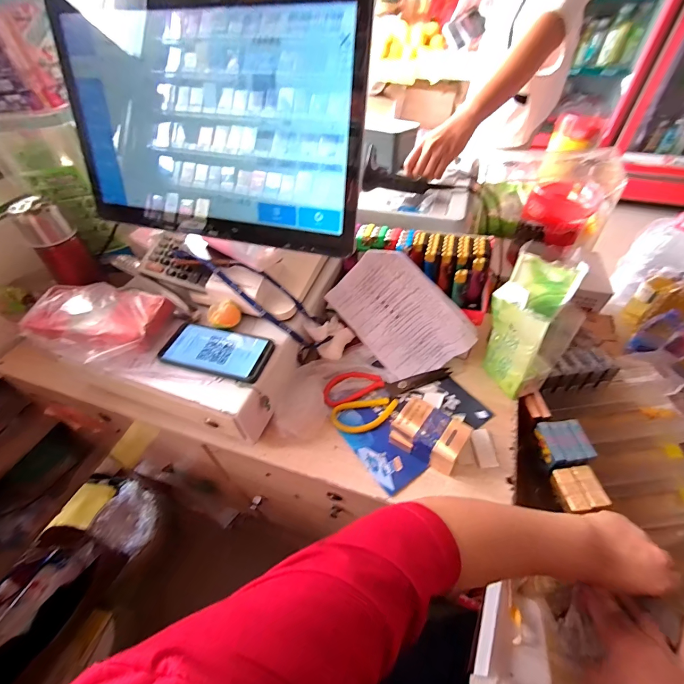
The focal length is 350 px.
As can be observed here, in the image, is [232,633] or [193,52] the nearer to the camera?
[232,633]

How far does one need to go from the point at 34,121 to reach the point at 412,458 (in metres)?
0.667

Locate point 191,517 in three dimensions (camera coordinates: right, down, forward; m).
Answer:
(-0.476, 0.557, 1.098)

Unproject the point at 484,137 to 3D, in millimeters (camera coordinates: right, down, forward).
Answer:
(499, -715, 1210)

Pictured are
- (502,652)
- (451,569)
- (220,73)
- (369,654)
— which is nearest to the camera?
(369,654)

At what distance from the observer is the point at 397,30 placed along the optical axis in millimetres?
2086

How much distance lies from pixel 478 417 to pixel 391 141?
22.01 inches

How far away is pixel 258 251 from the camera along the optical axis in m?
0.459

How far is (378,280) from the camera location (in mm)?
542

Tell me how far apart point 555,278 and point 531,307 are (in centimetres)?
5.6

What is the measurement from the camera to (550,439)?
480mm

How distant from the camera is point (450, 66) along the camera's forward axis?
210.2cm

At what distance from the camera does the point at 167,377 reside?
18.43 inches

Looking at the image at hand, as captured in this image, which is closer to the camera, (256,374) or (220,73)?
(256,374)

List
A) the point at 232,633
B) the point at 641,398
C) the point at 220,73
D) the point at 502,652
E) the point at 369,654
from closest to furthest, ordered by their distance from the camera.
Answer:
the point at 232,633, the point at 369,654, the point at 502,652, the point at 641,398, the point at 220,73

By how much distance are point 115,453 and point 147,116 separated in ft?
4.148

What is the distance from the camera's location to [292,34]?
44.37 inches

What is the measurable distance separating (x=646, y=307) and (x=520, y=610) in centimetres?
158.0

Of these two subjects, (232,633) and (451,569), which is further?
(451,569)

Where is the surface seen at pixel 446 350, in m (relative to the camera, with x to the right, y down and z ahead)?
(0.164, 0.014, 0.543)

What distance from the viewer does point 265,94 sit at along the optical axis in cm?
118.2

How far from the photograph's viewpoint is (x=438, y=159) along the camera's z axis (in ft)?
2.152

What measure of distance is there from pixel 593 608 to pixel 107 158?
82.3 cm
